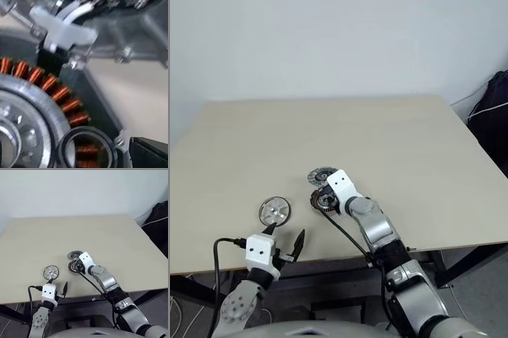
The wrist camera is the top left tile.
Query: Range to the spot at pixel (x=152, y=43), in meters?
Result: about 0.109 m
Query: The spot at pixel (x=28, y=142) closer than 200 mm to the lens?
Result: yep
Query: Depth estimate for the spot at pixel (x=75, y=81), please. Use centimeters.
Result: about 13.0 cm
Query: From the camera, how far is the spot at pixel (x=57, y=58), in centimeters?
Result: about 12.9 cm
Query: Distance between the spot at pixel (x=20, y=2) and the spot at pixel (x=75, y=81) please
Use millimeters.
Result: about 35 mm
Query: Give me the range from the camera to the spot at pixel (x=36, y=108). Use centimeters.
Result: about 12.0 cm
